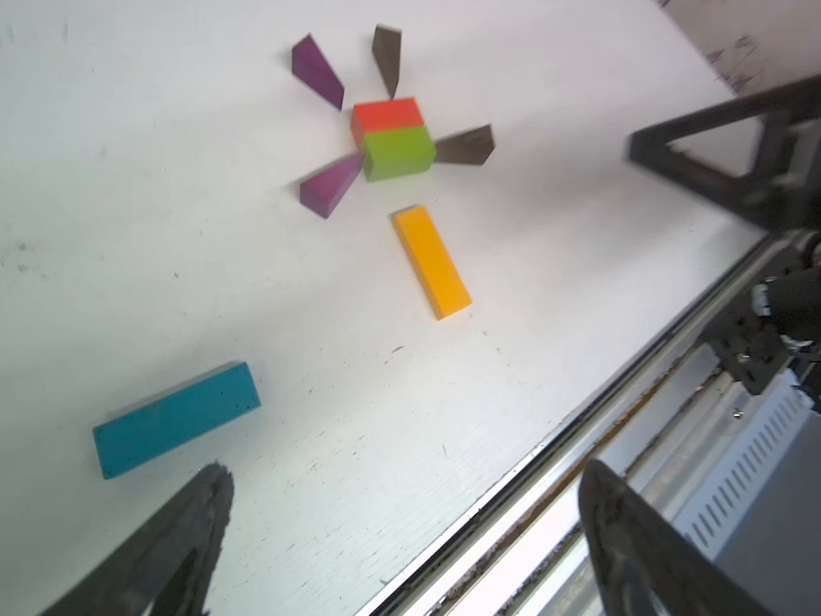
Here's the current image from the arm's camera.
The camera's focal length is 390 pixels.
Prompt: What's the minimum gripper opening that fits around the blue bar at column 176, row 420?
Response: About 3.3 centimeters across.

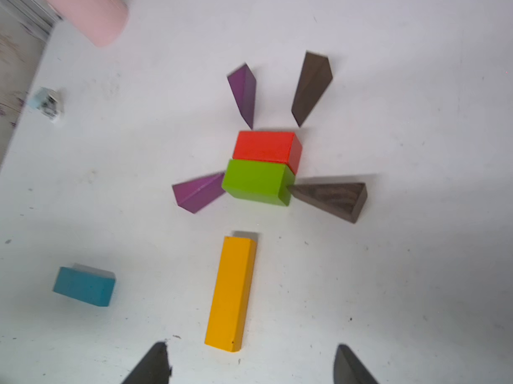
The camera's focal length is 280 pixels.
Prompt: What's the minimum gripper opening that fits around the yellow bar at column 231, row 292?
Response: About 3.2 centimeters across.

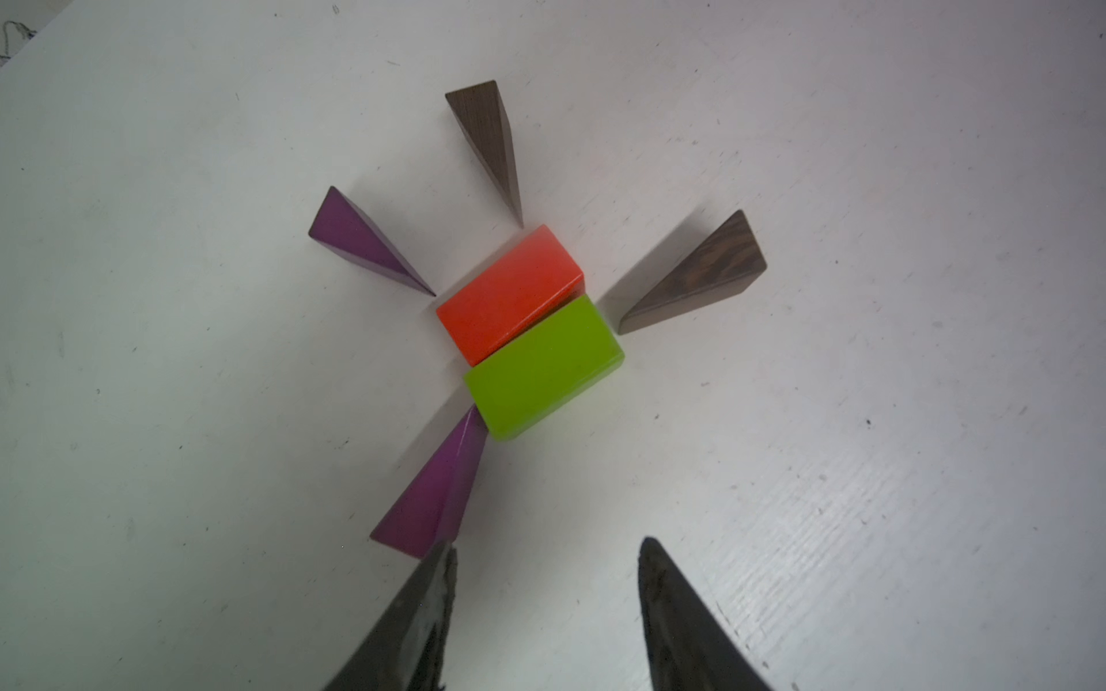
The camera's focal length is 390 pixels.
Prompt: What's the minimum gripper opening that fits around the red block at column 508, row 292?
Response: About 3.1 centimeters across.

